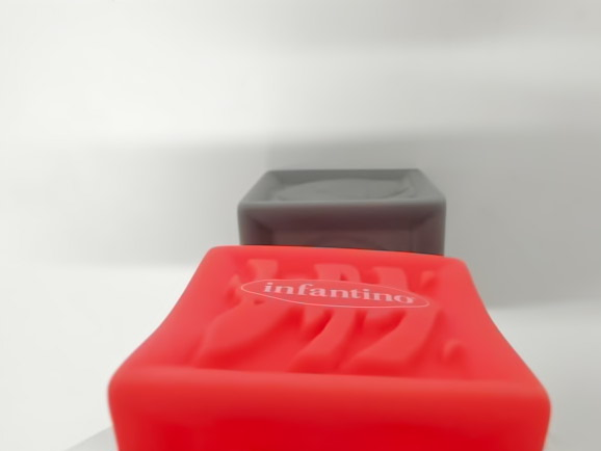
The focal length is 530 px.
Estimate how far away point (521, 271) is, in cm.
19.4
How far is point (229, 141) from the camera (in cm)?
18.1
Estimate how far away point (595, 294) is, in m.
0.20
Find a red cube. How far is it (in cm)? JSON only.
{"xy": [281, 423], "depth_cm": 6.7}
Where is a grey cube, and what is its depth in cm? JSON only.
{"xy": [391, 210], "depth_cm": 13.5}
